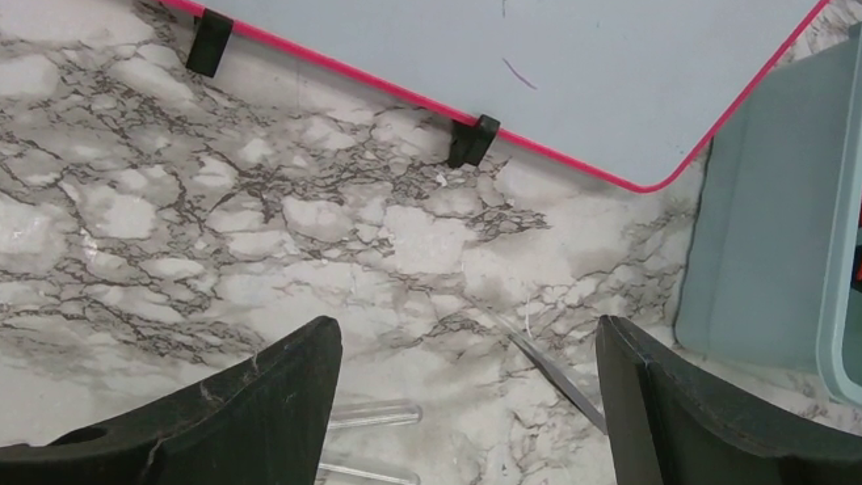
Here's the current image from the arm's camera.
Q: If the camera rolled a full turn around its lens axis, which side of the image would the pale teal plastic bin at x=854, y=116 be on, left or right?
(A) left
(B) right
A: B
Q: If a crop mistakenly cut the part of the whiteboard at x=598, y=39 out of the photo, which half was removed, left or right?
(A) right
(B) left
A: A
